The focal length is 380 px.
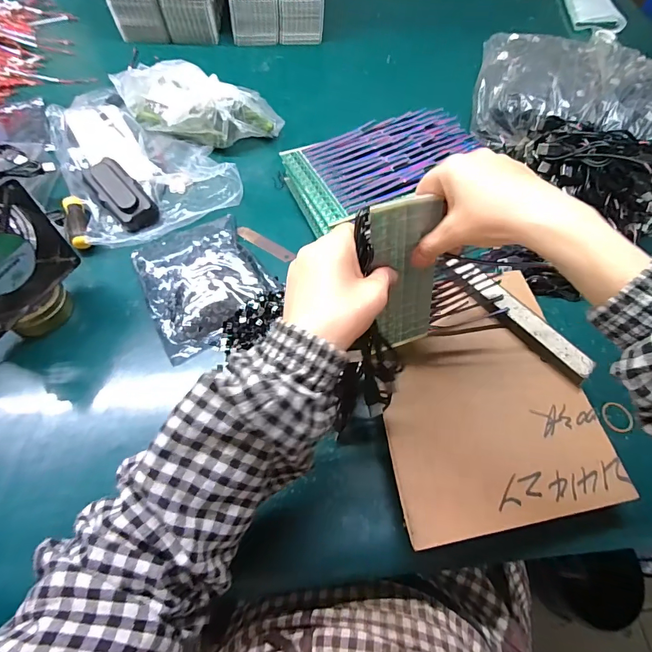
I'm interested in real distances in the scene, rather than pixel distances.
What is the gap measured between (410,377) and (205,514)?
0.22m

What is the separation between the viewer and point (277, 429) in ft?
0.80

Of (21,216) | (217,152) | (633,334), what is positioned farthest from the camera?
(217,152)

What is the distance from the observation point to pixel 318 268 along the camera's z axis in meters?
0.28

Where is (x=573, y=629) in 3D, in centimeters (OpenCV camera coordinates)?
(69.0, 83.8, 106.1)

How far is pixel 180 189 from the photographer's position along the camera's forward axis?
0.58 m

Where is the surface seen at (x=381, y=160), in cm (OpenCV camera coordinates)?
(8.4, -24.6, 54.6)

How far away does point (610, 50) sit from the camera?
0.59 metres

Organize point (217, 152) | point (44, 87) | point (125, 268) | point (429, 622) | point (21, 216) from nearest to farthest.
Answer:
point (429, 622) → point (21, 216) → point (125, 268) → point (217, 152) → point (44, 87)

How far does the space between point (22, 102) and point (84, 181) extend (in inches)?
11.20

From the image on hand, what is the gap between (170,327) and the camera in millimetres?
451

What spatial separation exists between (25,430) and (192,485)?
0.841 feet

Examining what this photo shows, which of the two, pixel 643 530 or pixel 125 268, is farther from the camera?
pixel 125 268

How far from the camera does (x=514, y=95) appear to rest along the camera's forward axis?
0.54 m

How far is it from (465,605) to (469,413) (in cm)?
20.0

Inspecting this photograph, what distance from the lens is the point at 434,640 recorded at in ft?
1.09

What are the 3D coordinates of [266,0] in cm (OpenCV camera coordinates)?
(-11.4, -64.0, 72.6)

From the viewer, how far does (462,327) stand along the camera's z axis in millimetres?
420

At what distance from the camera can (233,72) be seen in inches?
28.73

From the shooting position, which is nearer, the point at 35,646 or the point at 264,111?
the point at 35,646

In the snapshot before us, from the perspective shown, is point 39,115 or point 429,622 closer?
point 429,622

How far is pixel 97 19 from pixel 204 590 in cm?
119.9

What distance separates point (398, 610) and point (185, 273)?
0.40 m
